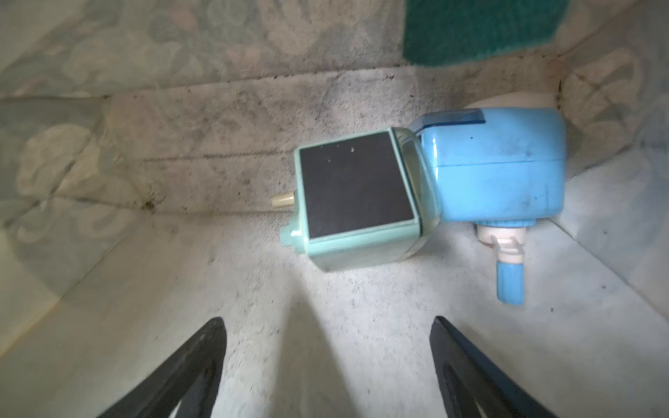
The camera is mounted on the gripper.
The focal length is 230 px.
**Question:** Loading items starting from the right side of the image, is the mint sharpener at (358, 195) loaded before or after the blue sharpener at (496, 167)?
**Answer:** After

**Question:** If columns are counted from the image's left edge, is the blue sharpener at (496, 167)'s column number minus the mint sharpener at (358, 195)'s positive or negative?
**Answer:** Positive

